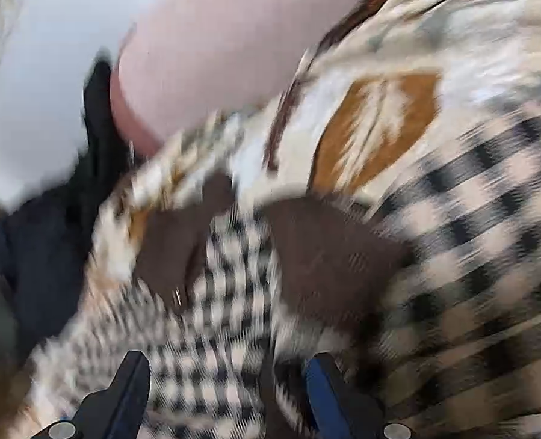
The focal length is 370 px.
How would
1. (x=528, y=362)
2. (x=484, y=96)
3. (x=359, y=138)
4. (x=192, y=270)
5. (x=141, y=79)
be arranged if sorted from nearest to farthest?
1. (x=528, y=362)
2. (x=484, y=96)
3. (x=359, y=138)
4. (x=192, y=270)
5. (x=141, y=79)

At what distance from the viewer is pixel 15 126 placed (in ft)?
3.07

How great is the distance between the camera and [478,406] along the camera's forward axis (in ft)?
0.41

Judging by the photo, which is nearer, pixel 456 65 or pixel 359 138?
pixel 456 65

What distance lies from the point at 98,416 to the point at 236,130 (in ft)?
1.52

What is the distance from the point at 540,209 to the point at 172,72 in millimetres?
498

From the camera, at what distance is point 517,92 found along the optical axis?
0.19m

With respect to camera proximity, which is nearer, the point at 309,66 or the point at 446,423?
the point at 446,423

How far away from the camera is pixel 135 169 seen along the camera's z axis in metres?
0.66

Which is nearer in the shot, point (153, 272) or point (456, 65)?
point (456, 65)

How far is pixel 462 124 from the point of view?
0.729 ft

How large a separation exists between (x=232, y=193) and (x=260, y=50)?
0.747 feet

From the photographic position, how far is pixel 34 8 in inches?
25.67

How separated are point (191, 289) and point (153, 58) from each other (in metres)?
0.38

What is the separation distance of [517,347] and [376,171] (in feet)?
0.54

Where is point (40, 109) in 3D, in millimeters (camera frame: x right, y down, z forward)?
(-650, -341, 891)

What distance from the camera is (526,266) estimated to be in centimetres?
14.7

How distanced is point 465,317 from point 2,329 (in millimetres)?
1359

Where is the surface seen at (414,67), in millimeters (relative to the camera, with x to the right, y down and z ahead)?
(125, -131, 282)

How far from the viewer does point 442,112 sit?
240 millimetres

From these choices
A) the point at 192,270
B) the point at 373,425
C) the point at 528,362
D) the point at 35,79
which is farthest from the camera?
the point at 35,79

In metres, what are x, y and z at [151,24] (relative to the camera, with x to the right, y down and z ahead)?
(-0.177, -0.318, 0.511)

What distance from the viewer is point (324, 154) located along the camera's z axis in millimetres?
322
